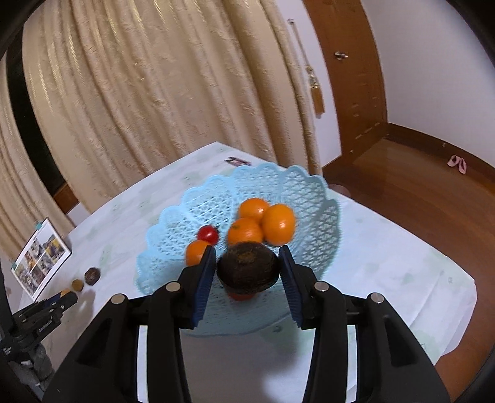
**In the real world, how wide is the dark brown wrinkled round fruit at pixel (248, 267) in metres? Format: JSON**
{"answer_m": 0.04}

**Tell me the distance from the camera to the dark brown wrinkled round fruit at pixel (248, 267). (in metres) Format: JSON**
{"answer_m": 0.10}

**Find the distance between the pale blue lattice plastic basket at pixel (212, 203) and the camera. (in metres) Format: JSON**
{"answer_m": 0.27}

